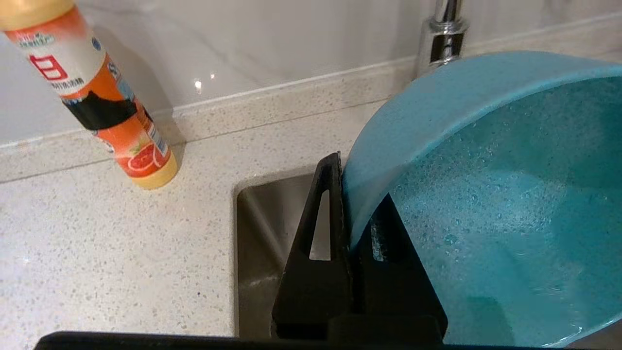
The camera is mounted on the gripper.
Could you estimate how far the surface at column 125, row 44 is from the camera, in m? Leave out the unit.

0.367

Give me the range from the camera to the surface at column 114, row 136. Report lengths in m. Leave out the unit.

0.359

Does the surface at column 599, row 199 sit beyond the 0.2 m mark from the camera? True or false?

False

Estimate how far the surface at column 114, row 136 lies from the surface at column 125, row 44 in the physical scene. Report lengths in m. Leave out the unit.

0.109

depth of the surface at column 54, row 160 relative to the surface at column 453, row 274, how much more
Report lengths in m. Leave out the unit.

0.305

